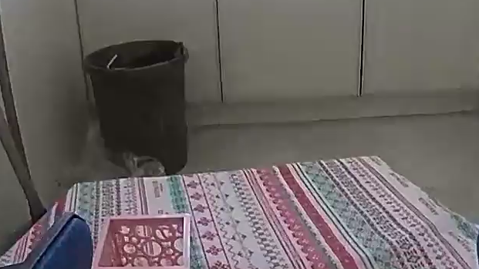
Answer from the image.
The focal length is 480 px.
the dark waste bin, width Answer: Around 21 centimetres
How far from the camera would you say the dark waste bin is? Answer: Around 102 centimetres
